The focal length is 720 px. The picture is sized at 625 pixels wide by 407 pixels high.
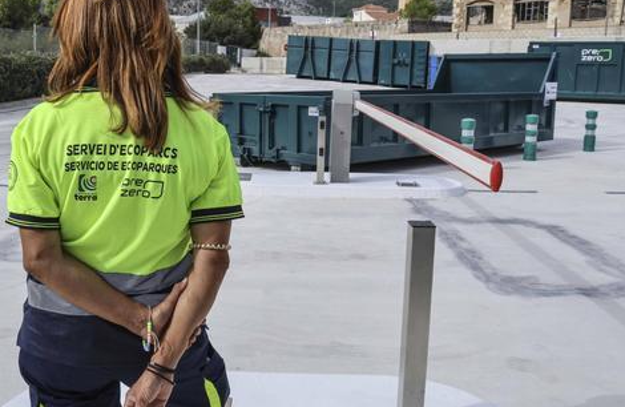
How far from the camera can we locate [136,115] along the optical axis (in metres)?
1.70

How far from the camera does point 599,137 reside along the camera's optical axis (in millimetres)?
17045

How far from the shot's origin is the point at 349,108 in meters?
9.42

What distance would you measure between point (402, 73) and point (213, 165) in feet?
81.8

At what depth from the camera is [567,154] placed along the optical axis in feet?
46.0

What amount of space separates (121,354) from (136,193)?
1.39 ft

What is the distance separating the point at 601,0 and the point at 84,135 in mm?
59341

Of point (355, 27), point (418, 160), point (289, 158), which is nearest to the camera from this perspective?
point (289, 158)

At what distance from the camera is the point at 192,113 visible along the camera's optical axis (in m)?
1.85

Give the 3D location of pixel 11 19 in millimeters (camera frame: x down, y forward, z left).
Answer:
(-18391, 69846, 30065)

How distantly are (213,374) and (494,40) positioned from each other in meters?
41.7

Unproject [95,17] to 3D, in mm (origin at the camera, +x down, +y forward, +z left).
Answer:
(-462, 1749, 541)

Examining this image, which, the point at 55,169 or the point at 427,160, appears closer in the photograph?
the point at 55,169

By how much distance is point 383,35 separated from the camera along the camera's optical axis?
6737 cm

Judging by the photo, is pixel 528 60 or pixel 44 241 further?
pixel 528 60

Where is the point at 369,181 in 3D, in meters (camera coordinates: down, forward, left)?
(-0.31, 10.11, -0.79)

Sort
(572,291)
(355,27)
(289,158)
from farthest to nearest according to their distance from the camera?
(355,27), (289,158), (572,291)

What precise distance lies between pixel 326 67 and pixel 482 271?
24.2 meters

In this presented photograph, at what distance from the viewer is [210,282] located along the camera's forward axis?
1843 mm

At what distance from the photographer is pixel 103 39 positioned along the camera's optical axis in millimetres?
1758

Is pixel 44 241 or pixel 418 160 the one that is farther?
pixel 418 160

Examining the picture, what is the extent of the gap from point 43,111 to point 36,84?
85.0 ft

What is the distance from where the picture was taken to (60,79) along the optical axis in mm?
1804
